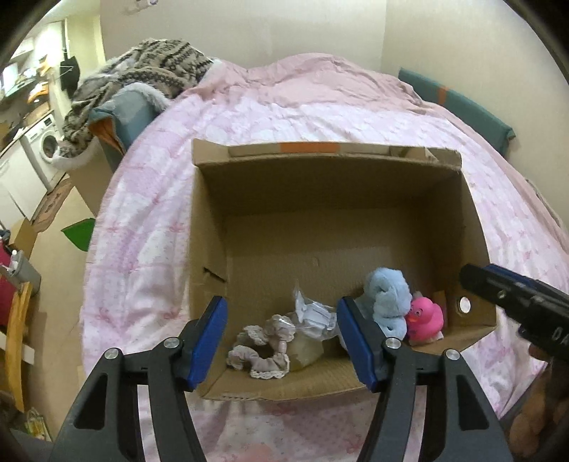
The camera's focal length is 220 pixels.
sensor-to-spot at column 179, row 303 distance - 25.0 cm
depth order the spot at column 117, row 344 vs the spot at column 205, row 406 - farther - the spot at column 117, row 344
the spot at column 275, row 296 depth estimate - 23.6 cm
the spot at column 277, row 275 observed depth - 24.5 cm
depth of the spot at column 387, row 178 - 20.4 cm
